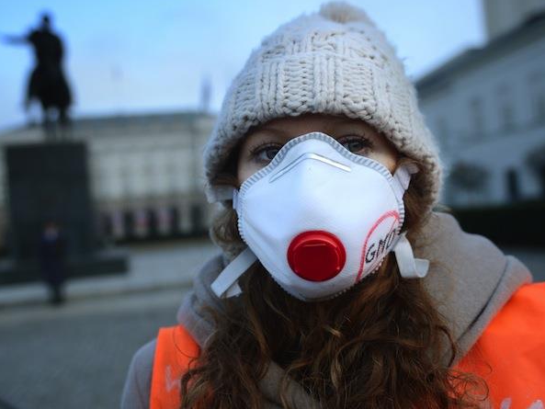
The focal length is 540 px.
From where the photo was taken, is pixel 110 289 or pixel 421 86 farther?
pixel 421 86

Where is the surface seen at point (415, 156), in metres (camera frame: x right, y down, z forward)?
(0.31, -0.10, 1.20)

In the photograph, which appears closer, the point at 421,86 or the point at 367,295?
the point at 367,295

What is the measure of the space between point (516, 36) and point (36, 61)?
27.3 metres

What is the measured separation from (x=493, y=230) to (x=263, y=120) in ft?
60.7

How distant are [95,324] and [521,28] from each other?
102ft

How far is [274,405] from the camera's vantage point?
108cm

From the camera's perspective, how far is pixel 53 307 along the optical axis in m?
9.50

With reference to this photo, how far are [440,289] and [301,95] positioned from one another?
1.71ft

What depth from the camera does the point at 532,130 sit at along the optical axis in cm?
3115

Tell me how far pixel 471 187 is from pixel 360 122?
34398mm

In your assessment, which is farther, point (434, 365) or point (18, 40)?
point (18, 40)

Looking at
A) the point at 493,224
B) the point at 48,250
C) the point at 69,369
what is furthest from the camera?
the point at 493,224

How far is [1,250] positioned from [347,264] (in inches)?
1405

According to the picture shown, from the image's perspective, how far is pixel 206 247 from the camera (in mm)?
28254

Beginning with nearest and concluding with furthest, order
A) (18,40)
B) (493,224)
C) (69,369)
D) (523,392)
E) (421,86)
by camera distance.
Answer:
(523,392) → (69,369) → (18,40) → (493,224) → (421,86)

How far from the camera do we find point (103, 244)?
1072 inches

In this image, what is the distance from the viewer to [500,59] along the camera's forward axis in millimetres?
32830

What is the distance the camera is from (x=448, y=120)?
128ft

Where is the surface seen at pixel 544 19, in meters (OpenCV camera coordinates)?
(14.27, -9.69, 28.97)

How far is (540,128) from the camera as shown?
100 feet

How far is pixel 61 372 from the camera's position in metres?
5.24

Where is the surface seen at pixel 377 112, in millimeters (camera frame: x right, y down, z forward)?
(215, -189, 1124)
